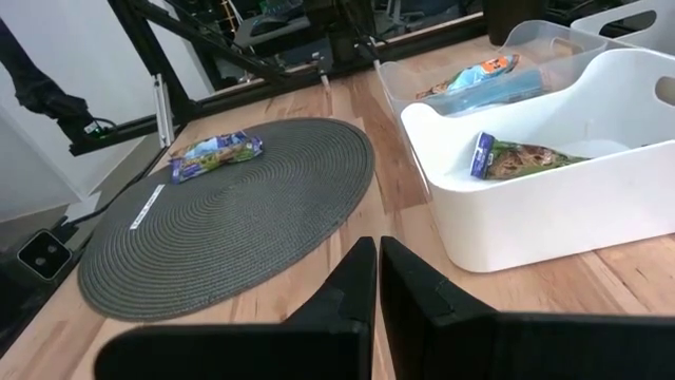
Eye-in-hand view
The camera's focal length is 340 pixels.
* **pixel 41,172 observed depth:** 87.7 inches.
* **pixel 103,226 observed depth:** 17.7 inches.
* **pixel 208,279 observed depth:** 12.1 inches.
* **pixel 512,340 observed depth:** 1.4 inches.
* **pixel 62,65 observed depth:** 88.4 inches.
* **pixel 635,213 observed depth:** 8.1 inches.
